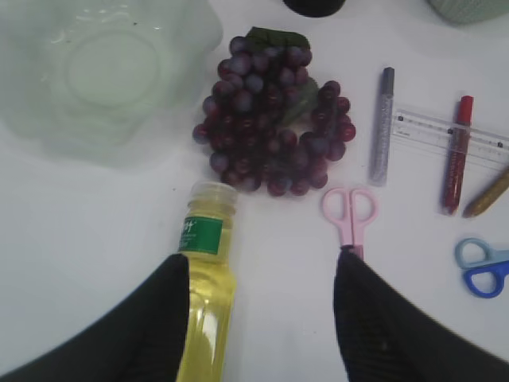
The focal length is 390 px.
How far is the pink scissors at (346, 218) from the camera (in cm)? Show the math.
Actual span ≈ 4.2 cm
Edge pixels: (323, 210), (367, 225)
Span in the image = √((367 − 323)² + (225 − 210)²) = 46 px
Depth = focal length × actual span ÷ span in the image = 390 × 4.2 ÷ 46 = 35.6 cm
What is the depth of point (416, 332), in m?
0.076
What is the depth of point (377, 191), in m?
0.375
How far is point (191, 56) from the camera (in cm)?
39.3
